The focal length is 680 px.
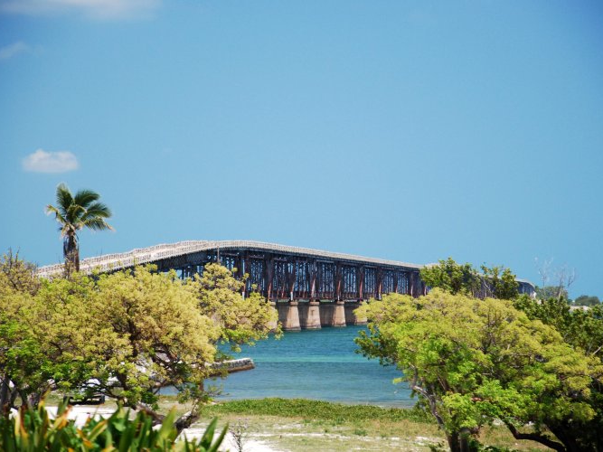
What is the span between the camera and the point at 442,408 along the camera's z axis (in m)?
21.1

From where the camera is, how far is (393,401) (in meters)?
48.2

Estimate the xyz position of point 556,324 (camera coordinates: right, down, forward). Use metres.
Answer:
(9.28, 3.60, 24.72)

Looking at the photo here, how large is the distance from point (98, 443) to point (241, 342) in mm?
18195

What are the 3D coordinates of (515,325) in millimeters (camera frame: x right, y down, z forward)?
(6724, 3136, 21337)

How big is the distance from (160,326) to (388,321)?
30.0 feet

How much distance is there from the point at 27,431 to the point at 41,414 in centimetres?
25

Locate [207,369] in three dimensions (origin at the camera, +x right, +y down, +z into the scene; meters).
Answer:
(-2.97, 4.52, 21.61)

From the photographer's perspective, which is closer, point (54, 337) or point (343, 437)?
point (54, 337)

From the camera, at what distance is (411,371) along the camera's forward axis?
22400 millimetres

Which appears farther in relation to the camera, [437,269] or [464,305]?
[437,269]

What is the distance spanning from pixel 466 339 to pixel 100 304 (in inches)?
440

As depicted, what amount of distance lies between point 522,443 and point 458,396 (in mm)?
11962

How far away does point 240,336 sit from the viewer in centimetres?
2347

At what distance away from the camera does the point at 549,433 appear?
31.7 metres

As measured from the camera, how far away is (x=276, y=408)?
4121 centimetres

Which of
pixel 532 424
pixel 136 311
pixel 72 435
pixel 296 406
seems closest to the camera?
pixel 72 435

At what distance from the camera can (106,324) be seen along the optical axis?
20.7 metres

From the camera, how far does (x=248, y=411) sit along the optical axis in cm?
3996

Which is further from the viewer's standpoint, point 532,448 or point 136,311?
point 532,448

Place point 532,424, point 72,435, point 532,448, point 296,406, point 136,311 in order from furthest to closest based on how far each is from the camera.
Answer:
point 296,406, point 532,424, point 532,448, point 136,311, point 72,435

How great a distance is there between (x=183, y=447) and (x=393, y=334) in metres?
16.9

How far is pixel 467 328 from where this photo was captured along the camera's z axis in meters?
21.1
